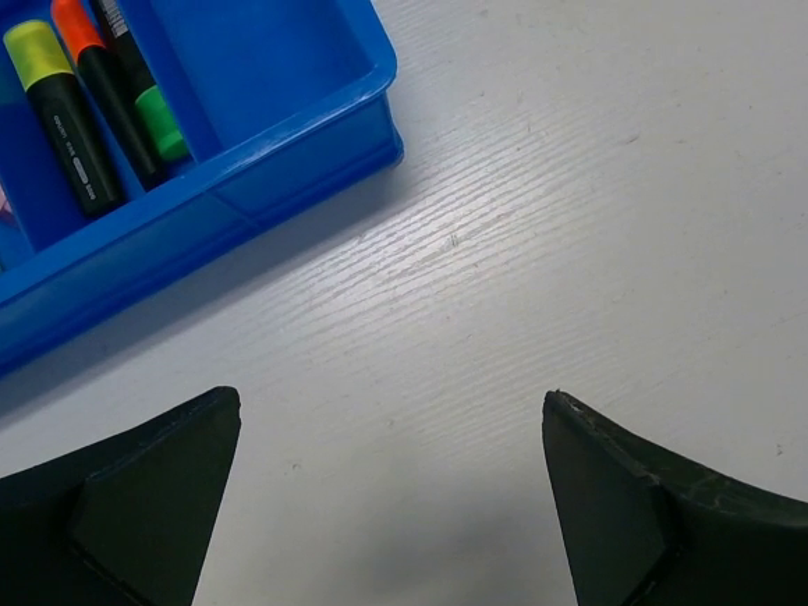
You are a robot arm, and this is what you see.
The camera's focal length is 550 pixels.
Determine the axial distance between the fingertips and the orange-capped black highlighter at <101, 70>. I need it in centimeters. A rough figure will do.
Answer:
Roughly 20cm ahead of the tips.
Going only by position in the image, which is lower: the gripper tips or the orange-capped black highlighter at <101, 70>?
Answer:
In the image, the gripper tips appear lower than the orange-capped black highlighter at <101, 70>.
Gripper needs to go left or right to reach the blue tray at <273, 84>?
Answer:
Left!
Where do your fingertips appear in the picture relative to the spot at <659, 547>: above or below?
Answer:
The fingertips appear above the spot at <659, 547> in the picture.
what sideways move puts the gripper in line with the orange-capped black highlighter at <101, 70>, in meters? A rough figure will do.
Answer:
About 0.15m left.
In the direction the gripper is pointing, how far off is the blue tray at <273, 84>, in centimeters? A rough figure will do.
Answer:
21cm in the pointing direction.
